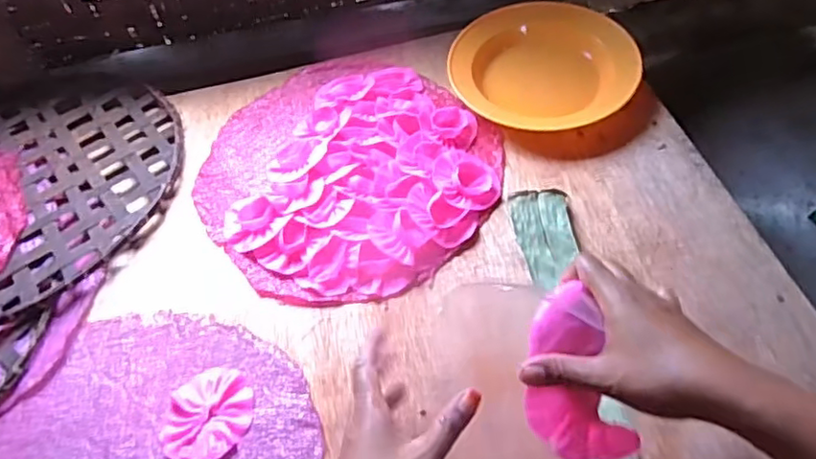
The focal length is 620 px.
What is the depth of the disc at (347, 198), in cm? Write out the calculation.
Edges: (191, 192), (502, 192)
Physical size ≈ 35.3 cm
Size in pixels = 502 − 191 = 311 px
Distance = focal length × physical size ÷ size in pixels = 620 × 35.3 ÷ 311 = 70.4 cm
